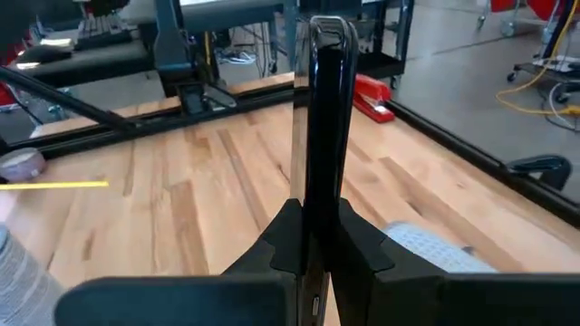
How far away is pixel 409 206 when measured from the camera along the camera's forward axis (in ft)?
1.334

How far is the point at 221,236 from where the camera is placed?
0.390 meters

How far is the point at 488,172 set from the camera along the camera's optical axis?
0.447 m

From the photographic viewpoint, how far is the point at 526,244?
34.2 centimetres

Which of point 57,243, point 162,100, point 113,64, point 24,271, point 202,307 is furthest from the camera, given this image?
point 113,64

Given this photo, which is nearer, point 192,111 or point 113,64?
point 192,111

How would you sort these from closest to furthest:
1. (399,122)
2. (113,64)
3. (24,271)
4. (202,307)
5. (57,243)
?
1. (202,307)
2. (24,271)
3. (57,243)
4. (399,122)
5. (113,64)

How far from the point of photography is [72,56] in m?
1.095

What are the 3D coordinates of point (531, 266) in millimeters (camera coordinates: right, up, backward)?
(270, -110, -318)

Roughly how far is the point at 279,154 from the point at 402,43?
3.351m

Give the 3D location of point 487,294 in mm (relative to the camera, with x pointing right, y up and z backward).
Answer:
(24, -15, -35)

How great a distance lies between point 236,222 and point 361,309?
0.358 meters

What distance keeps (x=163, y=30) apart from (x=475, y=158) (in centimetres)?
57.5

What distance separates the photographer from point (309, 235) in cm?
8.7

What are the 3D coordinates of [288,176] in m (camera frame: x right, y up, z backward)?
(0.008, -0.018, -0.485)

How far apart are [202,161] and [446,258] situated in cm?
41.0

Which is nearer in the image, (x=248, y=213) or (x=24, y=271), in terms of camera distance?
(x=24, y=271)

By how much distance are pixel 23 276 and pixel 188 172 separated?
324 mm

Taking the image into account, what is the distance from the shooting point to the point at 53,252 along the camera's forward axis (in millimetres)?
383

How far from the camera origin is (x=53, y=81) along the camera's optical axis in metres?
1.024

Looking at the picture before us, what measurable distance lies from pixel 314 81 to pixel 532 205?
0.459m

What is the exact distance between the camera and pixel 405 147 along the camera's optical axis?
1.733ft

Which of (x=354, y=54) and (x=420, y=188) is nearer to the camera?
(x=354, y=54)
